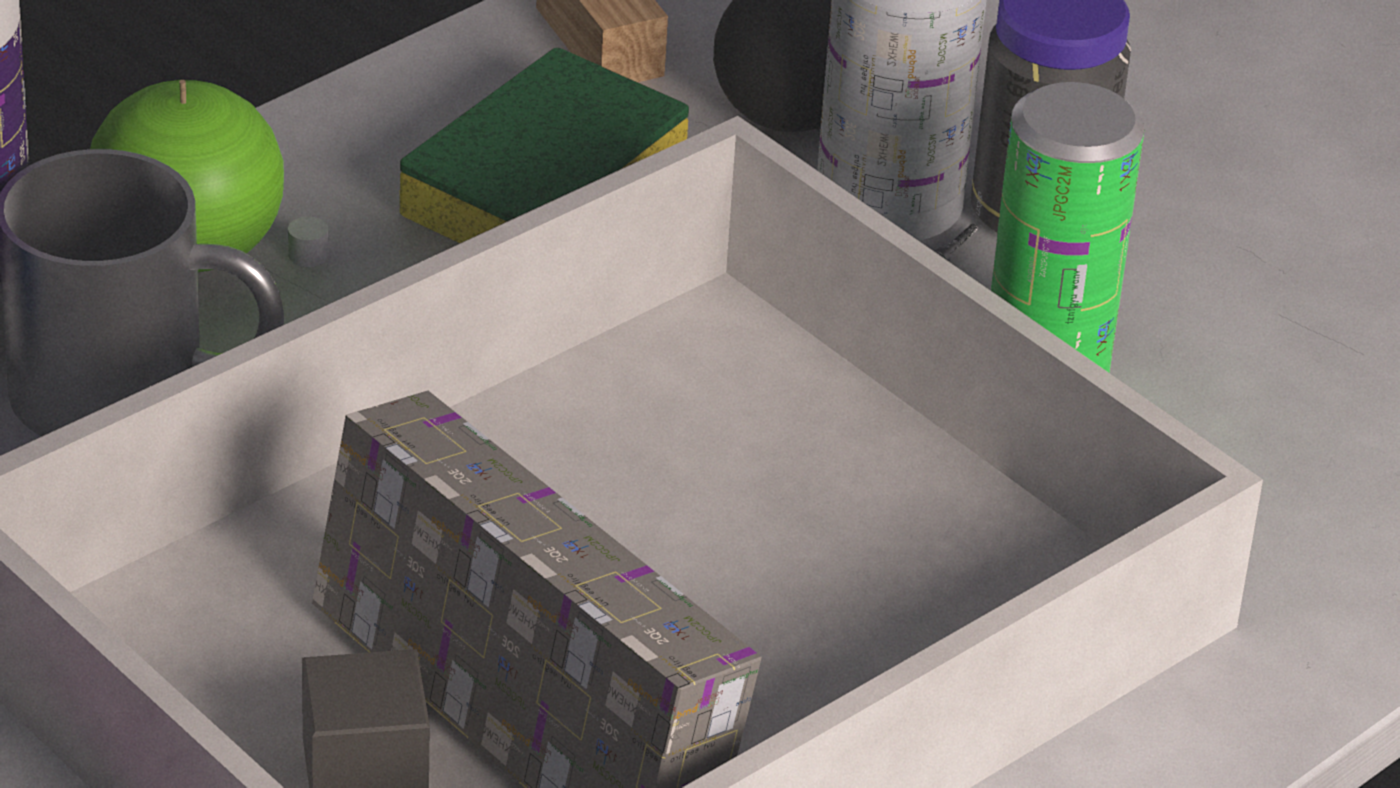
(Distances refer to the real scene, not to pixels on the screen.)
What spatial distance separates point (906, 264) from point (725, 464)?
10.9 centimetres

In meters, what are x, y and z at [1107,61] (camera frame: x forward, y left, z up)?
(1.764, -0.172, 0.140)

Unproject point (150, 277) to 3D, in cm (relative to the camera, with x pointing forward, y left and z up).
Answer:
(163.7, 21.5, 4.6)

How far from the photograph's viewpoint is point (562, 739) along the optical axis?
1.503m

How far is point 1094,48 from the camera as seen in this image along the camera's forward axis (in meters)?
1.755

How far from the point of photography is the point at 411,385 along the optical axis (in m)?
1.685

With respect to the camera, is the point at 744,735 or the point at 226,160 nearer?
the point at 744,735

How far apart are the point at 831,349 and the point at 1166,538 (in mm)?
238

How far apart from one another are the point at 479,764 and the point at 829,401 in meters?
0.261

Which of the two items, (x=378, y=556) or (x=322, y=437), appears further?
(x=322, y=437)

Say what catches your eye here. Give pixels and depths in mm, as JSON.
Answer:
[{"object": "box", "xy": [523, 611], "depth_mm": 1503}, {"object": "bolt", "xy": [956, 242], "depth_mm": 1811}]

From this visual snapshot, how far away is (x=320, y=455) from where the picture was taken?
1668 millimetres

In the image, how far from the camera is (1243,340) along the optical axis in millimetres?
1776

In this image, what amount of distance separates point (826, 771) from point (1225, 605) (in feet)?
0.710

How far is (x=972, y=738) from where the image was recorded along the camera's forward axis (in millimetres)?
1537

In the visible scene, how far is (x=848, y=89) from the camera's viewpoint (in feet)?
5.841

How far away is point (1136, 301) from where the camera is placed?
1794 mm

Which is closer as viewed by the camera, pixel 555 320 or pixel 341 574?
pixel 341 574
